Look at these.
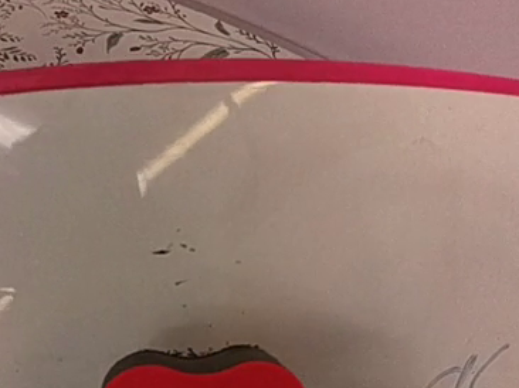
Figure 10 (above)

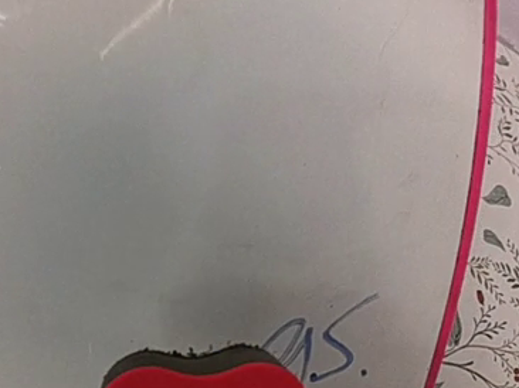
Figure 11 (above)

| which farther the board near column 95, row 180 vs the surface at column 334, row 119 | The surface at column 334, row 119. |
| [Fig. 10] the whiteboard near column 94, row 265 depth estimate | 0.11 metres. |
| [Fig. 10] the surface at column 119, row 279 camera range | 0.12 metres. |
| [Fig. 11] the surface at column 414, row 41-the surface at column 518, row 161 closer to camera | The surface at column 414, row 41. |
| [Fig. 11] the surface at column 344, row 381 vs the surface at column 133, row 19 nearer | The surface at column 133, row 19. |
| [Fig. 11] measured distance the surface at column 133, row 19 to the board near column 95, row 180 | 0.04 metres. |
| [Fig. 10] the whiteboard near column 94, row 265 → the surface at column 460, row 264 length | 0.11 metres. |
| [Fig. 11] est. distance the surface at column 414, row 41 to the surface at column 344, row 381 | 0.13 metres. |
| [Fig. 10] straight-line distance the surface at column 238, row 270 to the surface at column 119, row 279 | 0.03 metres. |
